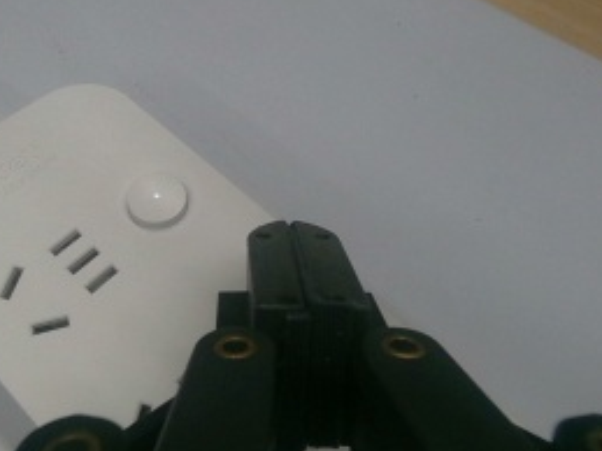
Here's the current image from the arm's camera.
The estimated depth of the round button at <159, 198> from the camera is 12 cm.
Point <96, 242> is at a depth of 11 cm.
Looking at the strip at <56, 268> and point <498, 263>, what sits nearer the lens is the strip at <56, 268>.
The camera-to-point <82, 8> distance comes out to 19 cm.
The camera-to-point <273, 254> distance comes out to 9 cm.
